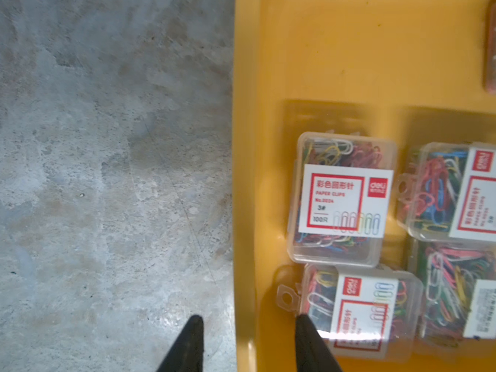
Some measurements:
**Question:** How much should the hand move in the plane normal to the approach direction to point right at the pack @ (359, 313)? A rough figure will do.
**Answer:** Right 65 mm, then down 42 mm

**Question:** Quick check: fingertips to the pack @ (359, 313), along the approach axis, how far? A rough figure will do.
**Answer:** Roughly 36 mm

